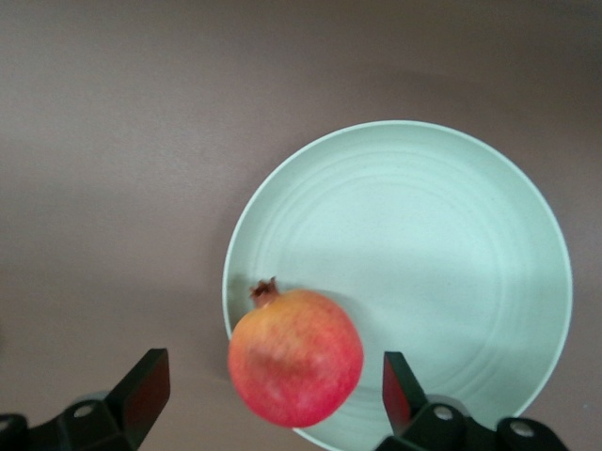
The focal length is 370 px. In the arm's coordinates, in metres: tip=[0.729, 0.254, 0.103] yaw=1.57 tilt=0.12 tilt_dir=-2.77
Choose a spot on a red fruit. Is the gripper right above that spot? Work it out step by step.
Red fruit: pixel (295, 354)
Spot straight below the gripper: (285, 339)
Offset right in the picture ≈ 0.005 m
Offset up in the picture ≈ -0.008 m
Picture right, in the arm's axes = (cos(yaw), sin(yaw)) = (cos(1.57), sin(1.57)) = (0.001, 1.000)
Picture up, in the arm's axes = (-sin(yaw), cos(yaw)) = (-1.000, 0.001)
Move = offset right × picture right + offset up × picture up = 0.005 × (0.001, 1.000) + (-0.008) × (-1.000, 0.001) = (0.008, 0.005) m
New position = tip + move = (0.729, 0.254) + (0.008, 0.005) = (0.737, 0.259) m
Length of the move = √(0.008² + 0.005²) = 0.009 m
Lined up (within 0.02 m)? 0.009 < 0.02, so yes
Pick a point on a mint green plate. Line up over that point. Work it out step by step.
Mint green plate: pixel (404, 220)
Spot straight below the gripper: (285, 339)
Offset right in the picture ≈ 0.081 m
Offset up in the picture ≈ 0.063 m
Picture right, in the arm's axes = (cos(yaw), sin(yaw)) = (cos(1.57), sin(1.57)) = (0.001, 1.000)
Picture up, in the arm's axes = (-sin(yaw), cos(yaw)) = (-1.000, 0.001)
Move = offset right × picture right + offset up × picture up = 0.081 × (0.001, 1.000) + 0.063 × (-1.000, 0.001) = (-0.063, 0.081) m
New position = tip + move = (0.729, 0.254) + (-0.063, 0.081) = (0.666, 0.335) m
Length of the move = √((-0.063)² + 0.081²) = 0.103 m
Already lined up (within 0.02 m)? 0.103 ≥ 0.02, so no
